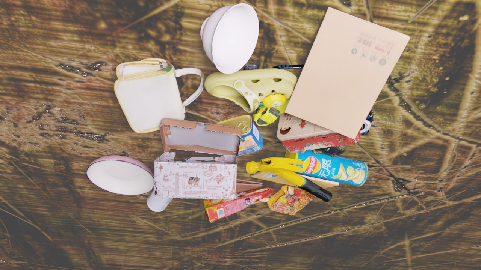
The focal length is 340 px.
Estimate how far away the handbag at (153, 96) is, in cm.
72.9
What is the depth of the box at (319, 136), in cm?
75.6
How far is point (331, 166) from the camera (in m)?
0.867
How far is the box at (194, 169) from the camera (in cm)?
76.8
